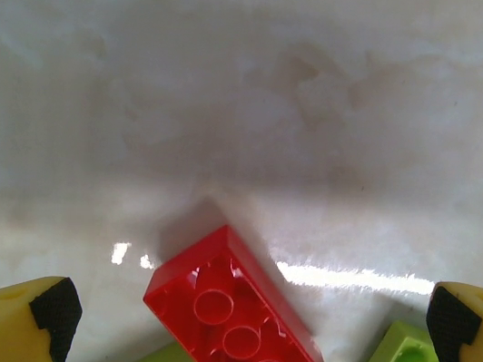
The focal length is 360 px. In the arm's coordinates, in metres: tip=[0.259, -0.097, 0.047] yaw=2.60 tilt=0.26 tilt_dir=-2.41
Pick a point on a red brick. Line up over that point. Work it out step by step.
Red brick: at (232, 318)
Spot straight below the gripper: (246, 261)
Offset right in the image ≈ -0.004 m
Offset up in the image ≈ -0.020 m
Image right, in the arm's axes = (cos(yaw), sin(yaw)) = (cos(2.60), sin(2.60)) = (-0.857, 0.516)
Image up, in the arm's axes = (-sin(yaw), cos(yaw)) = (-0.516, -0.857)
Move = offset right * image right + offset up * image up = -0.004 * (-0.857, 0.516) + (-0.020) * (-0.516, -0.857) = (0.014, 0.015) m
Goal = tip + move = (0.259, -0.097) + (0.014, 0.015) = (0.273, -0.082) m
Distance to move = sqrt(0.014^2 + 0.015^2) = 0.021 m
Lined up before the move (within 0.02 m)? 0.021 >= 0.02, so no
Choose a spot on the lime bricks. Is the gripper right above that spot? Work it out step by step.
Lime bricks: at (409, 359)
Spot straight below the gripper: (246, 261)
Offset right in the image ≈ 0.061 m
Offset up in the image ≈ -0.044 m
Image right, in the arm's axes = (cos(yaw), sin(yaw)) = (cos(2.60), sin(2.60)) = (-0.857, 0.516)
Image up, in the arm's axes = (-sin(yaw), cos(yaw)) = (-0.516, -0.857)
Move = offset right * image right + offset up * image up = 0.061 * (-0.857, 0.516) + (-0.044) * (-0.516, -0.857) = (-0.030, 0.069) m
Goal = tip + move = (0.259, -0.097) + (-0.030, 0.069) = (0.229, -0.028) m
Distance to move = sqrt((-0.030)^2 + 0.069^2) = 0.075 m
Lined up (within 0.02 m)? 0.075 >= 0.02, so no
